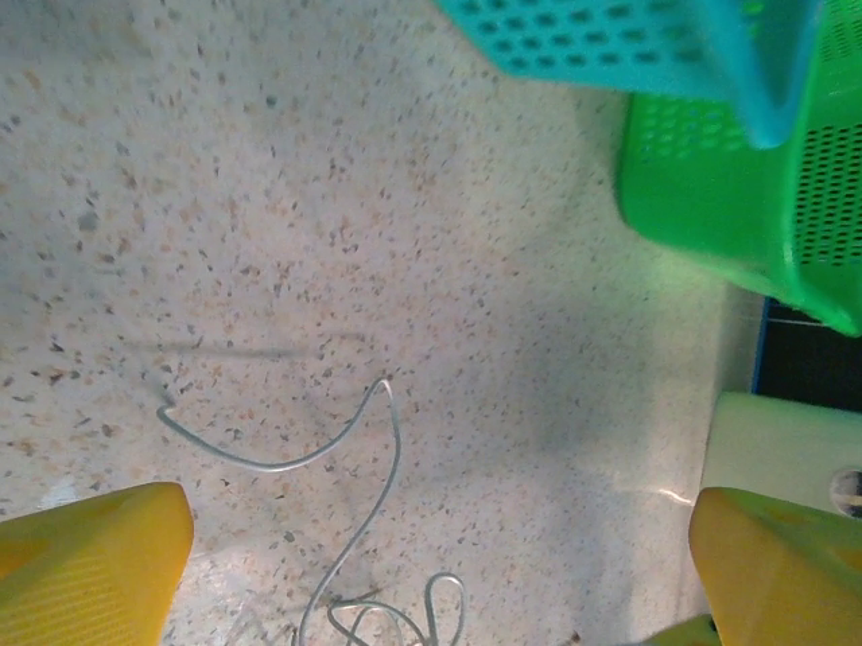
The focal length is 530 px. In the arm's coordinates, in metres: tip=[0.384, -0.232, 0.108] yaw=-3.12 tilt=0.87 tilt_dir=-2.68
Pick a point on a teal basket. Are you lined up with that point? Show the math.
Teal basket: at (741, 53)
Going straight down, the gripper lands at: (214, 408)
Error right in the image ≈ 0.093 m
Error up in the image ≈ 0.097 m
Image right, in the arm's axes = (cos(yaw), sin(yaw)) = (cos(-3.12), sin(-3.12)) = (-1.000, -0.022)
Image up, in the arm's axes = (-sin(yaw), cos(yaw)) = (0.022, -1.000)
Move = error right × image right + error up × image up = 0.093 × (-1.000, -0.022) + 0.097 × (0.022, -1.000) = (-0.091, -0.099) m
Goal = tip + move = (0.384, -0.232) + (-0.091, -0.099) = (0.293, -0.331) m
Length of the move = √((-0.091)² + (-0.099)²) = 0.134 m
Lined up (within 0.02 m)? 0.134 ≥ 0.02, so no
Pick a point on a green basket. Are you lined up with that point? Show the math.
Green basket: at (771, 218)
Going straight down, the gripper lands at: (214, 408)
Error right in the image ≈ 0.205 m
Error up in the image ≈ 0.061 m
Image right, in the arm's axes = (cos(yaw), sin(yaw)) = (cos(-3.12), sin(-3.12)) = (-1.000, -0.022)
Image up, in the arm's axes = (-sin(yaw), cos(yaw)) = (0.022, -1.000)
Move = error right × image right + error up × image up = 0.205 × (-1.000, -0.022) + 0.061 × (0.022, -1.000) = (-0.204, -0.066) m
Goal = tip + move = (0.384, -0.232) + (-0.204, -0.066) = (0.180, -0.298) m
Length of the move = √((-0.204)² + (-0.066)²) = 0.214 m
Lined up (within 0.02 m)? 0.214 ≥ 0.02, so no
